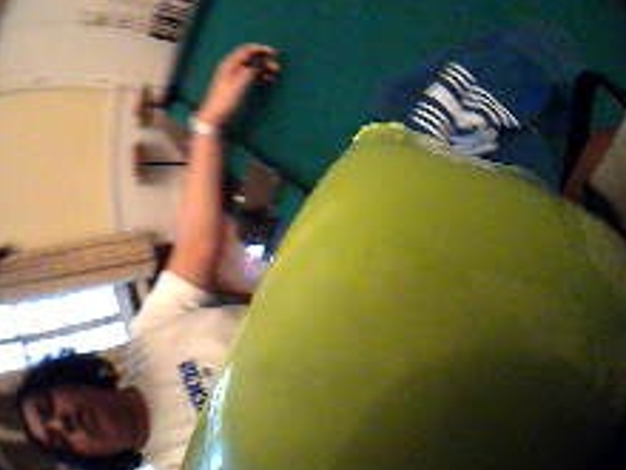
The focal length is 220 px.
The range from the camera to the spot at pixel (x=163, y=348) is 34.2 centimeters.
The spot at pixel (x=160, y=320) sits 40.4 centimeters from the camera.
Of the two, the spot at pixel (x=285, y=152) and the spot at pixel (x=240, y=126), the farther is the spot at pixel (x=240, y=126).
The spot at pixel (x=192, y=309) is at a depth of 44.5 centimeters.
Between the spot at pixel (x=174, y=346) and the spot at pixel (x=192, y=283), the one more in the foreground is the spot at pixel (x=174, y=346).
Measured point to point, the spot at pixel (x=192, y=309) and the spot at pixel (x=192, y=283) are 5.9 centimeters apart.
